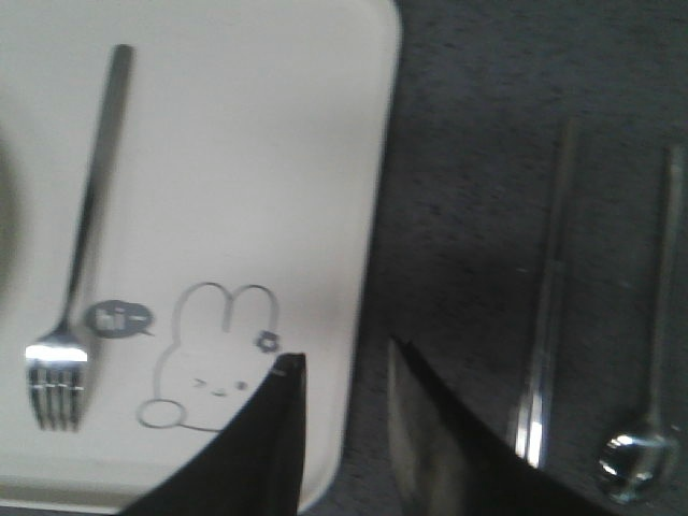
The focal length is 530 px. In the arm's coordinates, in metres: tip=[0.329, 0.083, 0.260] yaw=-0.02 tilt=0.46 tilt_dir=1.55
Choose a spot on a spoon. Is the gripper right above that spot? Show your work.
Spoon: at (636, 461)
Where the gripper would land: (352, 339)
Offset right in the picture ≈ 0.138 m
Offset up in the picture ≈ -0.062 m
Picture right, in the arm's axes = (cos(yaw), sin(yaw)) = (cos(-0.02), sin(-0.02)) = (1.000, -0.020)
Picture up, in the arm's axes = (-sin(yaw), cos(yaw)) = (0.020, 1.000)
Move = offset right × picture right + offset up × picture up = 0.138 × (1.000, -0.020) + (-0.062) × (0.020, 1.000) = (0.137, -0.065) m
New position = tip + move = (0.329, 0.083) + (0.137, -0.065) = (0.466, 0.018) m
Distance to move = √(0.137² + (-0.065)²) = 0.152 m
Lined up (within 0.02 m)? 0.152 ≥ 0.02, so no
